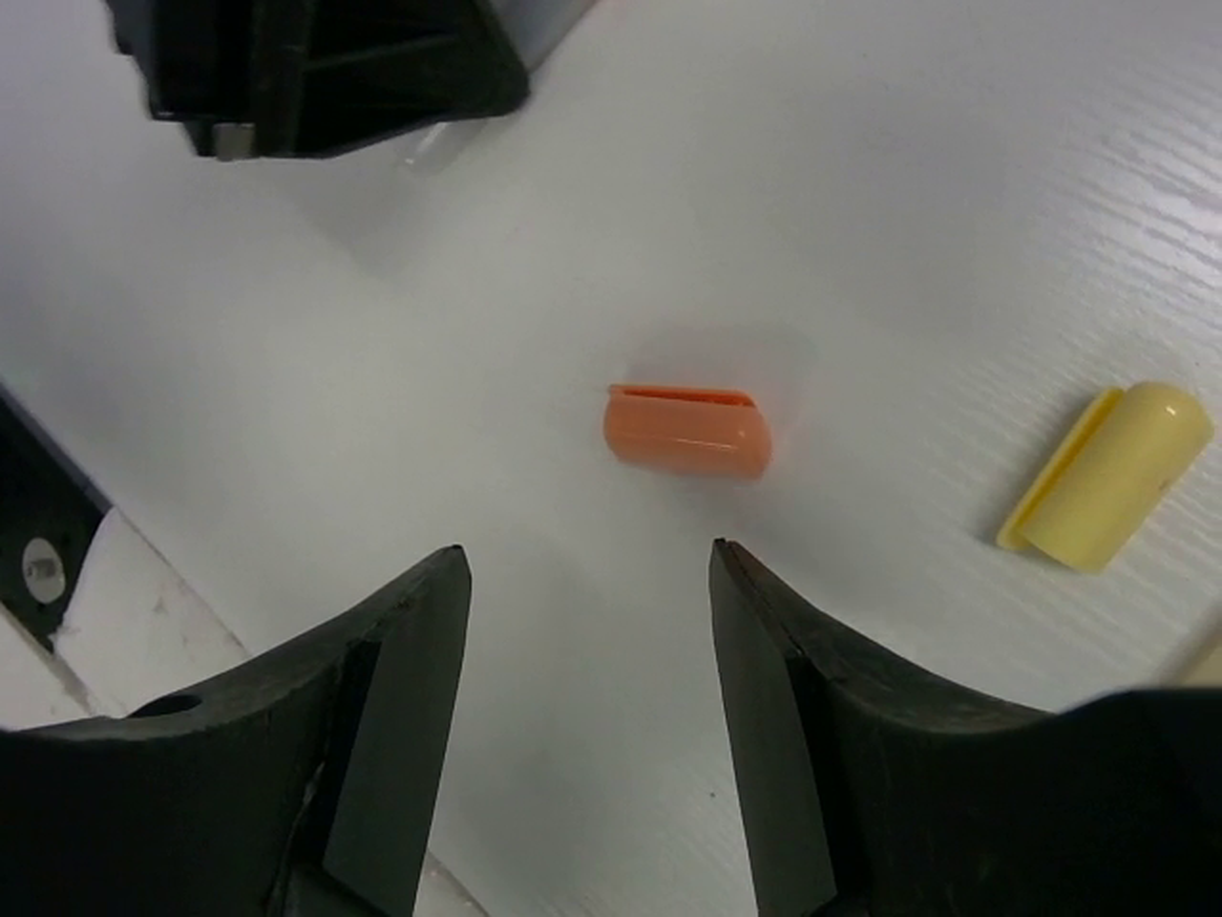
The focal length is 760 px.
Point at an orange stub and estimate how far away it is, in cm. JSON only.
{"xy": [688, 428], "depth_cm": 18.6}
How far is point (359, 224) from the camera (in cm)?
24.9
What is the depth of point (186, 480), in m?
0.300
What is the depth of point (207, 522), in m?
0.295
